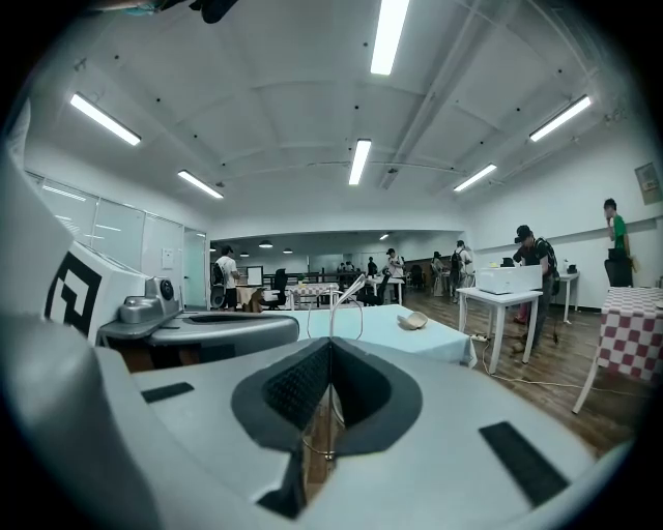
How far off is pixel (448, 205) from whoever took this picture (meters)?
3.99
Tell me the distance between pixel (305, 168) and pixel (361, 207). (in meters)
1.73
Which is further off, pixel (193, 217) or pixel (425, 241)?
pixel (425, 241)
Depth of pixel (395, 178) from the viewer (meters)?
3.47
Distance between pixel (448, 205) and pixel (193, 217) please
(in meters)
7.43
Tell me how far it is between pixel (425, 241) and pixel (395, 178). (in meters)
2.93
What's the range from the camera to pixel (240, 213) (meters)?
3.91
